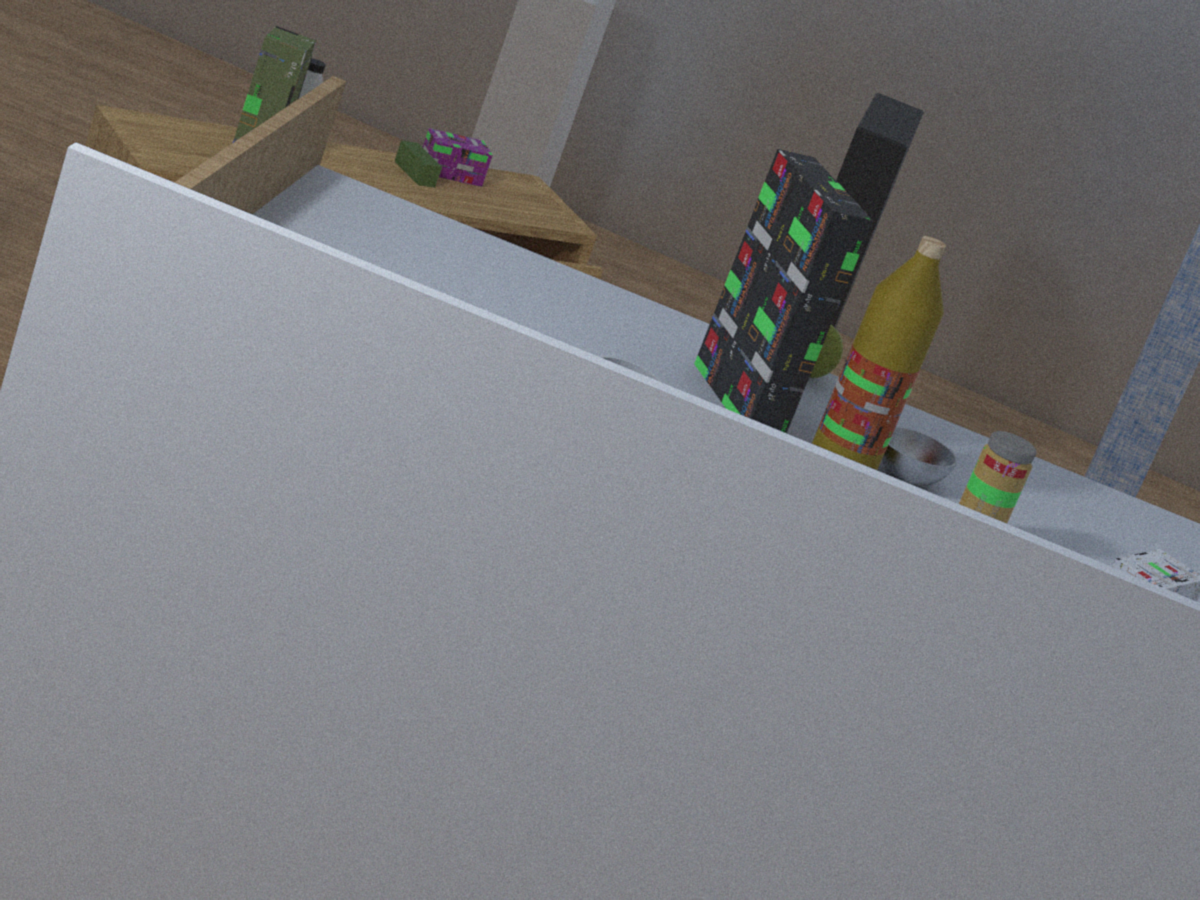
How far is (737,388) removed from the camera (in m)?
3.40

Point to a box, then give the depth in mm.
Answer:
[782, 291], 3328 mm

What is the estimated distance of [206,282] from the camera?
2.71 metres

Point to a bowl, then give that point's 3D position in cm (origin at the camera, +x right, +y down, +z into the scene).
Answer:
(917,458), at (40.3, 1.1, 344.5)

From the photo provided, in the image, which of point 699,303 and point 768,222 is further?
point 699,303

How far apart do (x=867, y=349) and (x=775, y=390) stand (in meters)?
0.13

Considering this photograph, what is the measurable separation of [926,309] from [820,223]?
0.538 ft

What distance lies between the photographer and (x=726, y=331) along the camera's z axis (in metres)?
3.45

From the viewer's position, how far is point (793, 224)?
3330mm

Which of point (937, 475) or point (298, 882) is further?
point (937, 475)

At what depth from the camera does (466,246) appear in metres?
3.63

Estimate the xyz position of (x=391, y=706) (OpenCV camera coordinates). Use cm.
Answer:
(-21.7, 26.7, 282.2)

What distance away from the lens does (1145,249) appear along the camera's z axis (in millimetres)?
6343

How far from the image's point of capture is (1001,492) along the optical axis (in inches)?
128.30

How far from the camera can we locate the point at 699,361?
3.51 meters

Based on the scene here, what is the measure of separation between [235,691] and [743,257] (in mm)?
954

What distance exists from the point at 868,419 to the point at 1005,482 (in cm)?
18.4

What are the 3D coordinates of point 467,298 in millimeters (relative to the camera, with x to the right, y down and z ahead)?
(-169, -193, 3457)

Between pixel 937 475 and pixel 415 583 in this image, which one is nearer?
pixel 415 583
